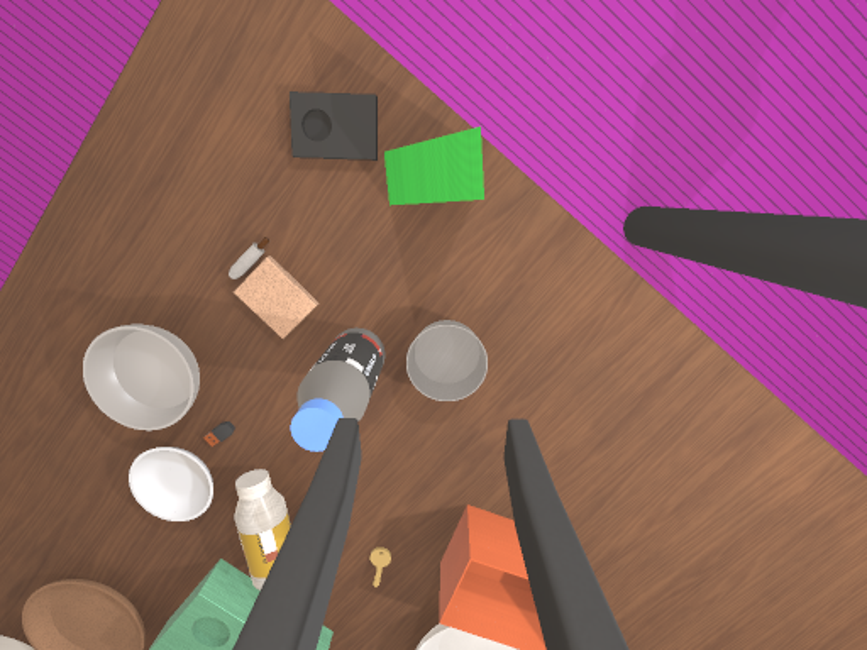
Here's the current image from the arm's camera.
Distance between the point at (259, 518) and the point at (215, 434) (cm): 9
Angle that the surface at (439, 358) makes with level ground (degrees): 0
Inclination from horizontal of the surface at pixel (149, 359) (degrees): 0
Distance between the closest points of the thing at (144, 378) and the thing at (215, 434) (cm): 3
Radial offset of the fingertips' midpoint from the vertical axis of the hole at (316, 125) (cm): 14
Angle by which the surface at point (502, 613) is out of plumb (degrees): 0
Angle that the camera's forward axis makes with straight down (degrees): 16
